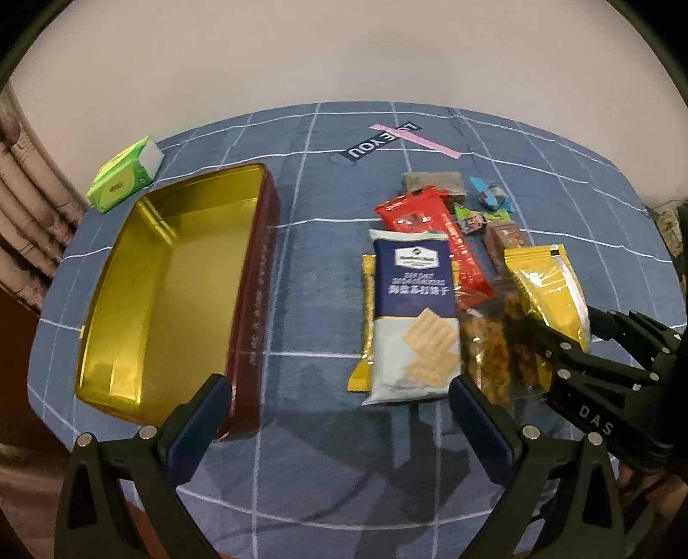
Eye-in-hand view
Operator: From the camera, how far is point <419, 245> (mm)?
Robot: approx. 177 mm
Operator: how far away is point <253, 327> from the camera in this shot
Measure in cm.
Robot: approx. 17.6 cm
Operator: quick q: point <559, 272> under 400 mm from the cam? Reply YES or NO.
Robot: YES
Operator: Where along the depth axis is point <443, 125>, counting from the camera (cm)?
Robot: approx. 32.1 cm
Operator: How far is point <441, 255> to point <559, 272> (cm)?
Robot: approx. 9.6 cm
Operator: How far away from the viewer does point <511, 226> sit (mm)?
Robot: approx. 199 mm
